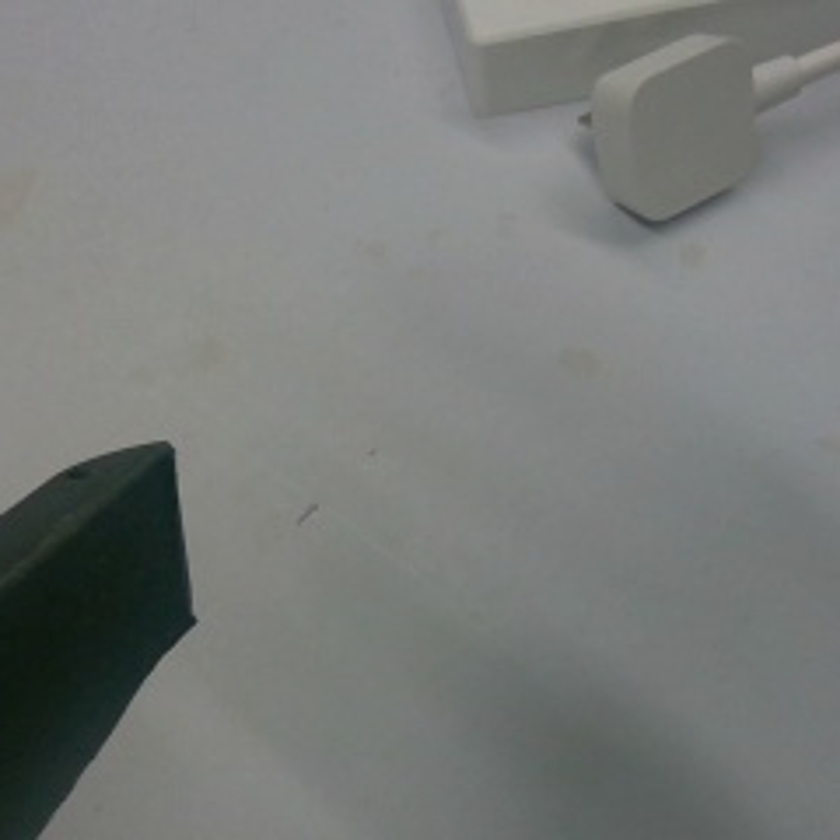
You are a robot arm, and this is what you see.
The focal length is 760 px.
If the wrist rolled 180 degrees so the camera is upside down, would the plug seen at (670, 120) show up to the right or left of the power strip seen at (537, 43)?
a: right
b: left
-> b
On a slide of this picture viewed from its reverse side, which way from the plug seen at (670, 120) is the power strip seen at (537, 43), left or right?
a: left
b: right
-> b
